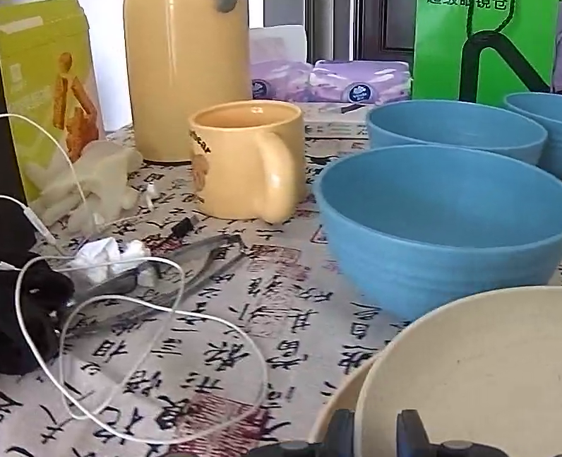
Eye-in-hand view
* **camera distance difference the point at x=169, y=318 vs the point at x=481, y=421 (meters):** 0.126
* **the point at x=504, y=397 depth from viewpoint (meters):** 0.187
* **farther from lens, the point at x=555, y=68 or the point at x=344, y=81:** point at x=555, y=68
* **camera range to the point at x=450, y=159 (meters):** 0.339
* **the point at x=169, y=318–the point at x=504, y=397 distance (meters):** 0.194
* **estimated depth of the point at x=85, y=426 (meters):** 0.231
* **point-to-point distance the point at x=85, y=426–the point at x=450, y=159 (meters):** 0.274
* **3D dist the point at x=481, y=421 to the point at x=555, y=68 (meters):** 1.180
